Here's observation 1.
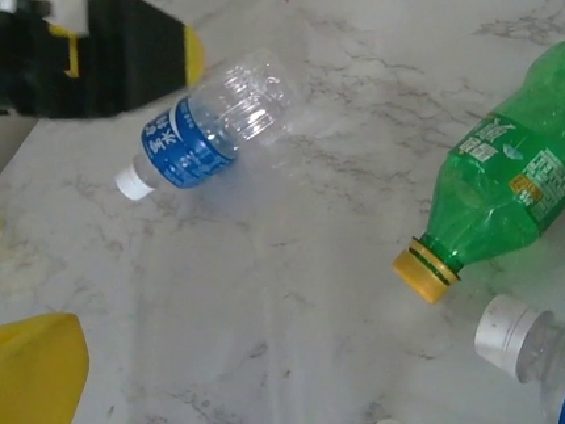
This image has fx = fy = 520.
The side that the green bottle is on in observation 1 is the right.
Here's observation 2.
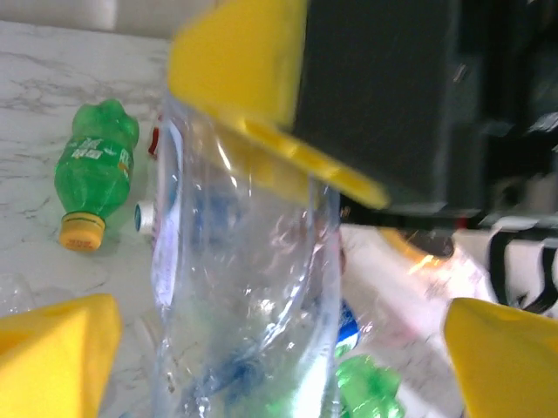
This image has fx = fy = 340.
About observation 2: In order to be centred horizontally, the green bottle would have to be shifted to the right.
